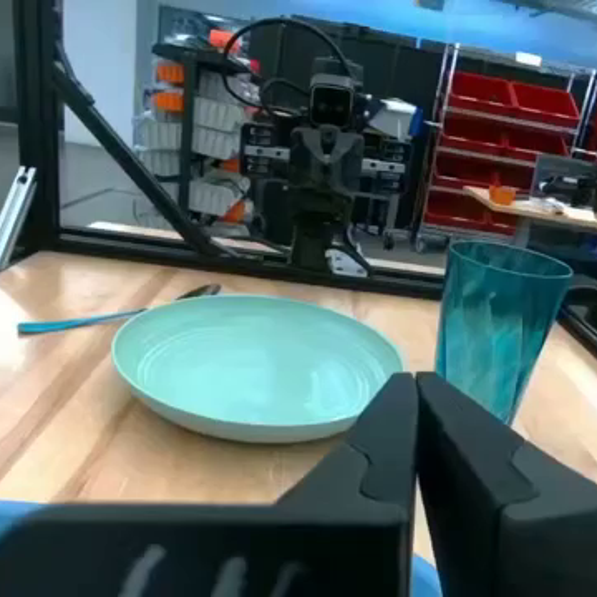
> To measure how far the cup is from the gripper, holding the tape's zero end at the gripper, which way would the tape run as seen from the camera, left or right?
right
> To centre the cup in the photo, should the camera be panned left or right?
right
